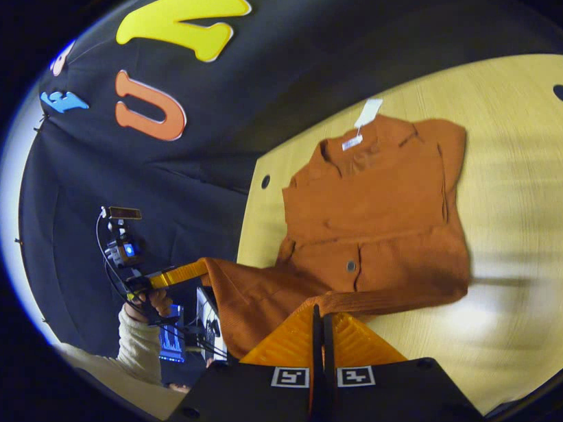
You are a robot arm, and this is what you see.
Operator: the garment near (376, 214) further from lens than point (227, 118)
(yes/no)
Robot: No
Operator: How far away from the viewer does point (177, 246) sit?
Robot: Close to 115.6 cm.
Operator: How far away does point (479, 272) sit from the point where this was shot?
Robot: Its depth is about 18.4 cm.
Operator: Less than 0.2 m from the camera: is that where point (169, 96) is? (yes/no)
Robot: No
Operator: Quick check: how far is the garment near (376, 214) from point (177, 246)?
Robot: About 114.1 cm.
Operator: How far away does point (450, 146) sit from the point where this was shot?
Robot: Roughly 24.5 cm.
